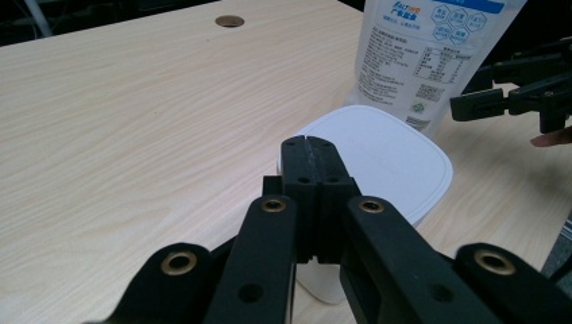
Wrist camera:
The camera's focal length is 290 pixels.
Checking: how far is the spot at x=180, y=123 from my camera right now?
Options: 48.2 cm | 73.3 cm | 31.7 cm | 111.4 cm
31.7 cm
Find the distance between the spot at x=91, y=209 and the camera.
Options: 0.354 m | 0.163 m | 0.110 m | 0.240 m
0.240 m
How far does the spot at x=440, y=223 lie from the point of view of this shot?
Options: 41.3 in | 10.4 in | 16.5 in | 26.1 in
10.4 in
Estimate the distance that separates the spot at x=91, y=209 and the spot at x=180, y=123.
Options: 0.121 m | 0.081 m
0.121 m
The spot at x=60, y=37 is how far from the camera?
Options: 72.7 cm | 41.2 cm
41.2 cm
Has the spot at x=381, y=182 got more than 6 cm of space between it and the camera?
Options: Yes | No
Yes
